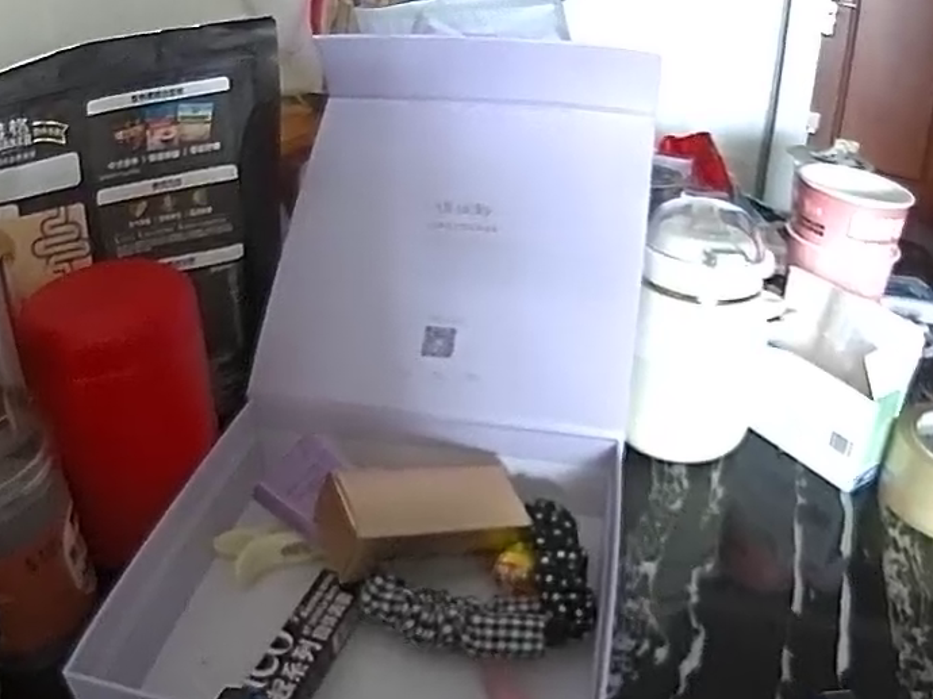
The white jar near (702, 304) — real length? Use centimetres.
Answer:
16.9cm
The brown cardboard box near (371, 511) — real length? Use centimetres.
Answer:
10.6cm
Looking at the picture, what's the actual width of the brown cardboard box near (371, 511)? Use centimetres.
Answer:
4.5cm
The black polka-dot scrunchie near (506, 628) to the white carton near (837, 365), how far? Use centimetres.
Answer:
30.2cm
